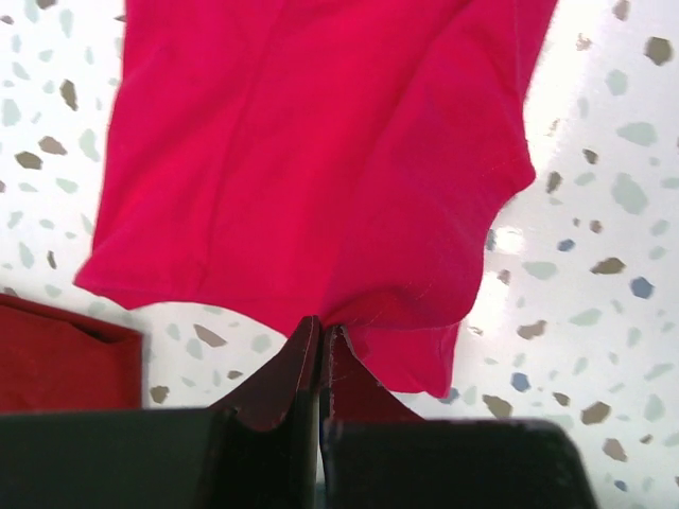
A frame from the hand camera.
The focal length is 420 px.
depth of point (x=64, y=52): 27 centimetres
point (x=85, y=380) to point (x=483, y=175) dist: 32 centimetres
sensor-to-point (x=463, y=215) distance: 24 centimetres
